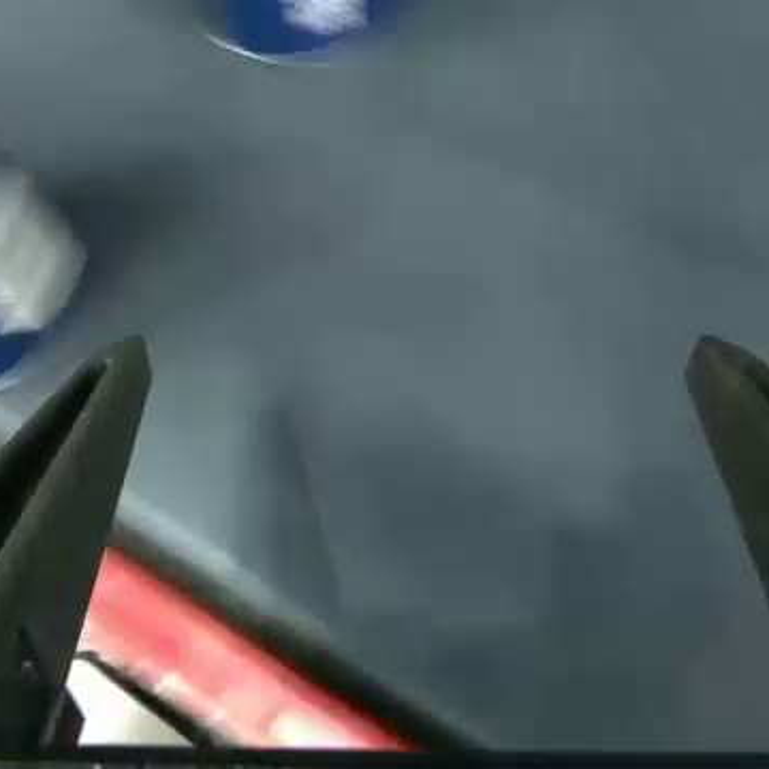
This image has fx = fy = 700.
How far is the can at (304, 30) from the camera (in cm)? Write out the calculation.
Actual span ≈ 5.1 cm
Edges: (210, 30), (374, 30)
Apparent span = 374 − 210 = 164 px
Depth = focal length × actual span / apparent span = 700 × 5.1 / 164 = 21.8 cm
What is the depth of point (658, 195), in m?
0.193
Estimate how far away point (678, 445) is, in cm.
16.2
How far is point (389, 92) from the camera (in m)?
0.208
